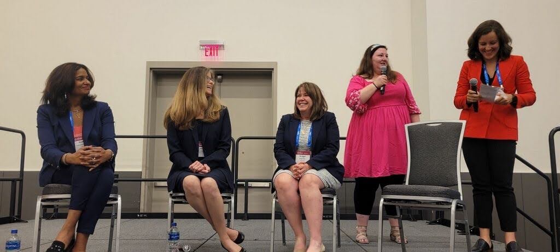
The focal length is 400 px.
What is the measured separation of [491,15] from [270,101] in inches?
106

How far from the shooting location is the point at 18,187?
15.3 ft

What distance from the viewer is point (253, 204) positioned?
494cm

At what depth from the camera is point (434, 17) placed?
453 centimetres

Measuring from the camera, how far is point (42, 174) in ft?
7.27

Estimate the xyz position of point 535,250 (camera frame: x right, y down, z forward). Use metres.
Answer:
(2.61, 1.27, 4.13)

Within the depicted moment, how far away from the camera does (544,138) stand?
4.19 metres

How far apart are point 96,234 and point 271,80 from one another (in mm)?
2747

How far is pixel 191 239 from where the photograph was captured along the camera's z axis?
9.62ft

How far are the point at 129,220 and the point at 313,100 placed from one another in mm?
2731

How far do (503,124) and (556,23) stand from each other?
2.92 meters

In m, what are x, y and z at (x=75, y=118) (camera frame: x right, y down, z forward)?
(-1.18, -0.04, 2.32)

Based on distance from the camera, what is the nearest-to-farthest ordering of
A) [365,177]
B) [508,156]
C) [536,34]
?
[508,156]
[365,177]
[536,34]

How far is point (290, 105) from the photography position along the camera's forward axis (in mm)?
4887

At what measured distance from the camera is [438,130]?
7.50ft

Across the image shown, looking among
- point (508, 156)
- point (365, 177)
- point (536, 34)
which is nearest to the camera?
point (508, 156)

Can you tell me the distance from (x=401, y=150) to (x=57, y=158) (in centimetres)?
199

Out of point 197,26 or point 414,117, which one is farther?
point 197,26

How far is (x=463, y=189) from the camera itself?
14.1 feet

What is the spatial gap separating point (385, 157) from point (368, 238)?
752mm

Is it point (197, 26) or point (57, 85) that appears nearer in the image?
point (57, 85)

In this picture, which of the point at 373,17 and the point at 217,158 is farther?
the point at 373,17

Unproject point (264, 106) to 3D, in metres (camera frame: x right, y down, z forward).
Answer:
(-0.19, -0.25, 5.07)
